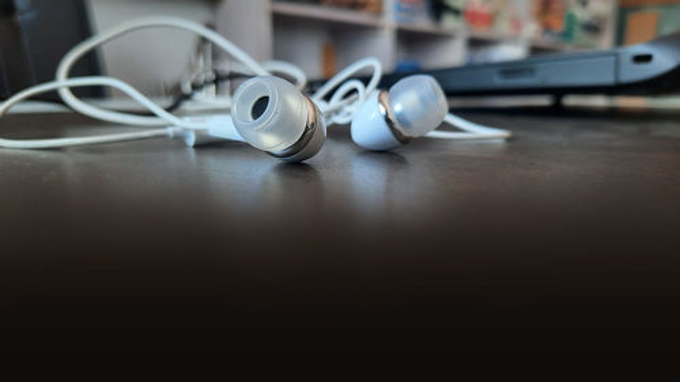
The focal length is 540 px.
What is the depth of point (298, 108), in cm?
9.7
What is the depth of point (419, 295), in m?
0.054
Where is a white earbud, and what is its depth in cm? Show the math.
Position in the image: (400, 113)
Endpoints: (352, 139), (442, 91)
Span in pixels = √((442 − 352)² + (139 − 91)²) = 102 px
Physical span ≈ 2.1 cm
Distance from the camera = focal length × physical span ÷ span in pixels = 540 × 2.1 ÷ 102 = 11.1 cm
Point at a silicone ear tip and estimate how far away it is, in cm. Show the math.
Position in the image: (418, 103)
Endpoints: (407, 78), (430, 131)
Span in pixels = √((430 − 407)² + (131 − 78)²) = 58 px
Physical span ≈ 1.2 cm
Distance from the camera = focal length × physical span ÷ span in pixels = 540 × 1.2 ÷ 58 = 11.2 cm
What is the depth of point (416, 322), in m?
0.051
